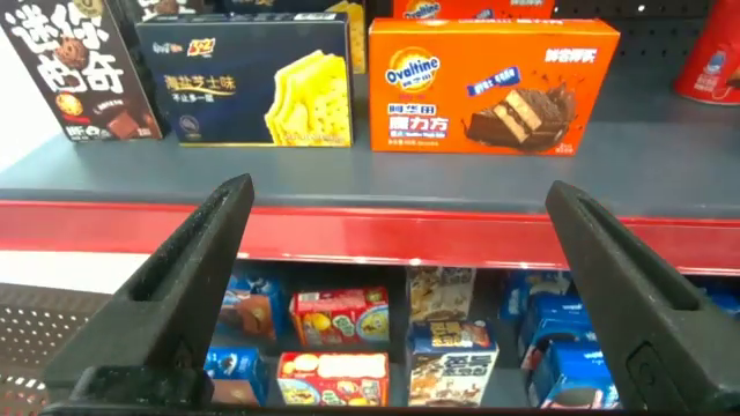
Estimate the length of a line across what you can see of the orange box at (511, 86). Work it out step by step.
True size ~ 17.4 cm
Edge pixels: (369, 86), (599, 87)
Apparent size = sqrt((599 - 369)**2 + (87 - 86)**2) = 230 px
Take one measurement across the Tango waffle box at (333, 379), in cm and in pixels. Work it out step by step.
True size ~ 15.4 cm
Edge pixels: (276, 378), (389, 380)
Apparent size = sqrt((389 - 276)**2 + (380 - 378)**2) = 113 px
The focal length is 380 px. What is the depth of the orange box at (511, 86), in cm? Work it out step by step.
Distance = focal length * true size / apparent size = 380 * 17.4 / 230 = 28.7 cm
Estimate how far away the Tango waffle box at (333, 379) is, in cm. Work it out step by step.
Distance = focal length * true size / apparent size = 380 * 15.4 / 113 = 51.8 cm
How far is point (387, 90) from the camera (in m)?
0.294
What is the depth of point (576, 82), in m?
0.281
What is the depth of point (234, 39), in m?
0.280
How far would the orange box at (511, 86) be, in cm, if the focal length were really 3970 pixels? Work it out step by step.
Distance = focal length * true size / apparent size = 3970 * 17.4 / 230 = 300.3 cm
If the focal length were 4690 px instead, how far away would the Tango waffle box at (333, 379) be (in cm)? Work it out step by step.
Distance = focal length * true size / apparent size = 4690 * 15.4 / 113 = 639.2 cm
